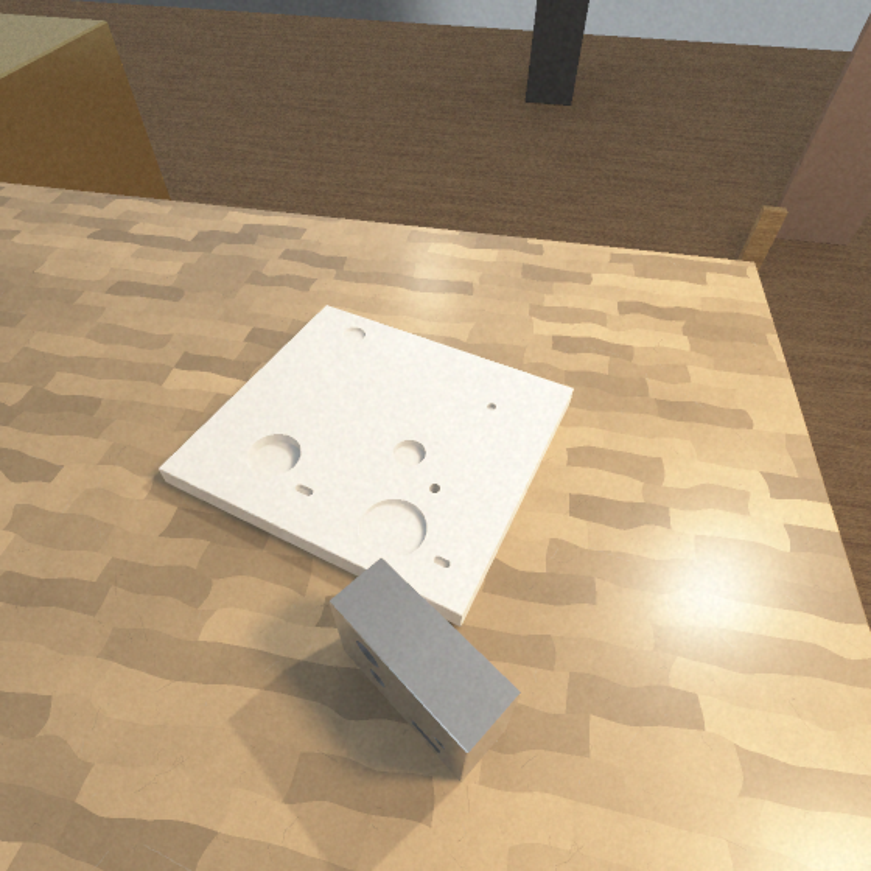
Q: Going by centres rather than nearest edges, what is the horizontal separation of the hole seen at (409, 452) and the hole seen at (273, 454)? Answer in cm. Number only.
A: 8
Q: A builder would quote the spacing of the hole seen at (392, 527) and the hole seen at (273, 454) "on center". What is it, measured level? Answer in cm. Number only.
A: 9
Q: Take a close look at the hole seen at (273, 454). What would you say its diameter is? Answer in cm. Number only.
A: 3
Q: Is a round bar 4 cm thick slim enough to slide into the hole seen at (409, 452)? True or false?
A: False.
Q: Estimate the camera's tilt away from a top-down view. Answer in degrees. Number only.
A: 40
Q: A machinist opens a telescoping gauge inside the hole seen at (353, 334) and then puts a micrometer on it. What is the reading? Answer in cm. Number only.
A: 2
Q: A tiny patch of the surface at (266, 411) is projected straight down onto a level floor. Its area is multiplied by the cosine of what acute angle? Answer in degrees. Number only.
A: 0
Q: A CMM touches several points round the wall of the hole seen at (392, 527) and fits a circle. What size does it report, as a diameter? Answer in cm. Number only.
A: 4
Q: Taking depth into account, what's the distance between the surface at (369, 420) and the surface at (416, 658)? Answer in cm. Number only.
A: 18
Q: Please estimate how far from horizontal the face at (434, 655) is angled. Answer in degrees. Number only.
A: 0
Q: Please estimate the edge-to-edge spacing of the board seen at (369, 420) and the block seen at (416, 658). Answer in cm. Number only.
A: 1
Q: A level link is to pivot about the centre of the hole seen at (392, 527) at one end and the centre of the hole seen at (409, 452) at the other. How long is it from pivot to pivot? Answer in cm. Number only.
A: 5
